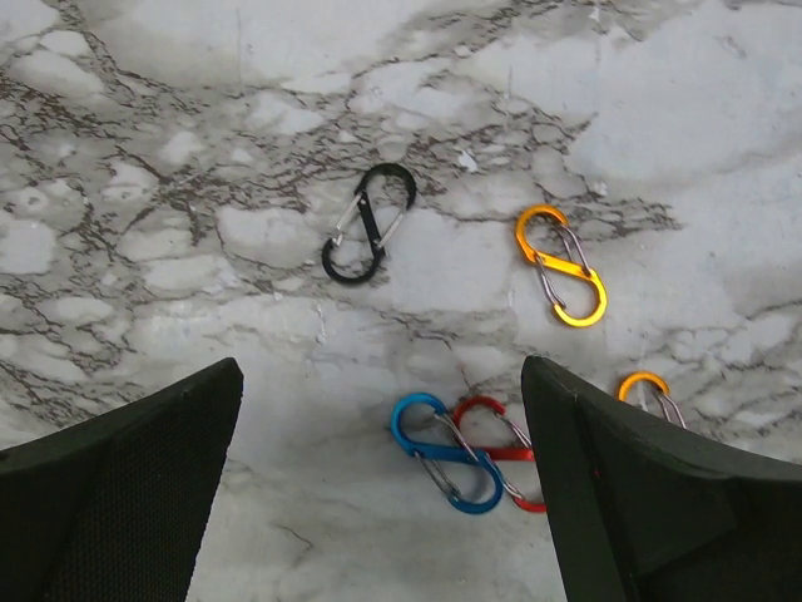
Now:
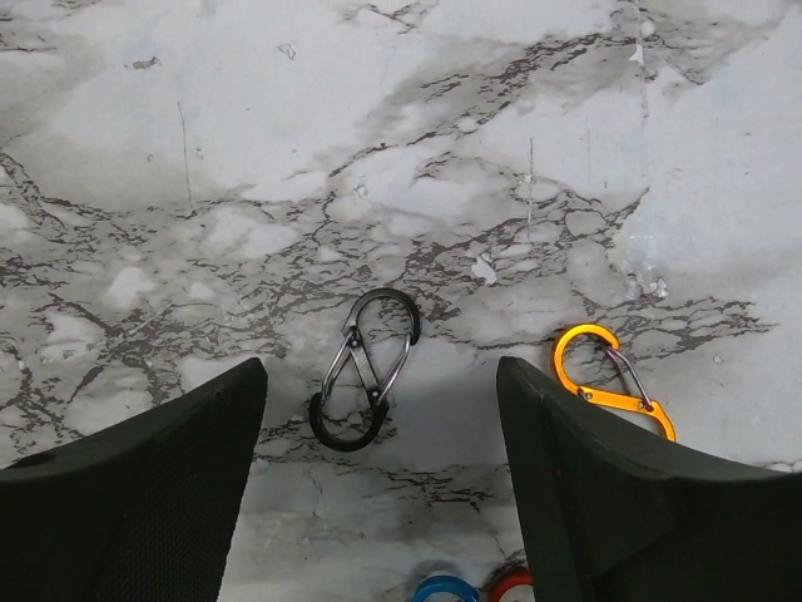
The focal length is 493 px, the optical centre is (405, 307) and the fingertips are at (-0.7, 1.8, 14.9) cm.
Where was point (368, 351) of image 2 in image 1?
[372, 214]
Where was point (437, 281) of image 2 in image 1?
[430, 166]
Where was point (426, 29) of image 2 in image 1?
out of view
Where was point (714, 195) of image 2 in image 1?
[646, 123]
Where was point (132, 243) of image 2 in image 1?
[188, 113]
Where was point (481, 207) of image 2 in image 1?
[469, 113]
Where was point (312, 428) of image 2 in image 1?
[323, 268]
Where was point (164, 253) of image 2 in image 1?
[214, 123]
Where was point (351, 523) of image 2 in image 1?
[346, 350]
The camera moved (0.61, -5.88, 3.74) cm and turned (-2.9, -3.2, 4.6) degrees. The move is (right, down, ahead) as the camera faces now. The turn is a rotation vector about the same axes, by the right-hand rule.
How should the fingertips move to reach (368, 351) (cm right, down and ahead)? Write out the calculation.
Same point in image 1: (372, 214)
Lens distortion: small
Without the rotation = (372, 214) rotated by (2.9, 3.2, -4.6) degrees = (391, 190)
Parallax in y = 190 - 351 = -161 px
Pixels from centre = 190 - 307 = -117 px
Depth = (focal length × move down - pixels from centre × move ahead) / parallax = (493 × (-5.88) - (-117) × 3.74) / (-161) = (-2898.84 - (-437.58)) / (-161) = -2461.26 / (-161) = 15.3 cm
Right of the camera = (x - centre x) × depth / focal length = (368 - 405) × 15.3 / 493 = -1.1 cm
Down from the camera = (y - centre y) × depth / focal length = (351 - 307) × 15.3 / 493 = 1.4 cm
Offset = (right, down, depth) - fingertips = (-1.1, 1.4, 15.3) - (-0.7, 1.8, 14.9) = (-0.4, -0.4, 0.4) cm
Would closing now pinch that exact spot? maybe
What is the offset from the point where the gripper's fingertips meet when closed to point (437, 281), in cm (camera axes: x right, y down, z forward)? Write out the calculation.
Same point in image 1: (430, 166)
Lens distortion: small
Without the rotation = (430, 166) rotated by (2.9, 3.2, -4.6) degrees = (446, 135)
Parallax in y = 135 - 281 = -146 px
Pixels from centre = 135 - 307 = -172 px
Depth = (focal length × move down - pixels from centre × move ahead) / parallax = (493 × (-5.88) - (-172) × 3.74) / (-146) = (-2898.84 - (-643.28)) / (-146) = -2255.56 / (-146) = 15.4 cm
Right of the camera = (x - centre x) × depth / focal length = (437 - 405) × 15.4 / 493 = 1.0 cm
Down from the camera = (y - centre y) × depth / focal length = (281 - 307) × 15.4 / 493 = -0.8 cm
Offset = (right, down, depth) - fingertips = (1.0, -0.8, 15.4) - (-0.7, 1.8, 14.9) = (1.7, -2.6, 0.5) cm
Would closing now pinch that exact spot? no
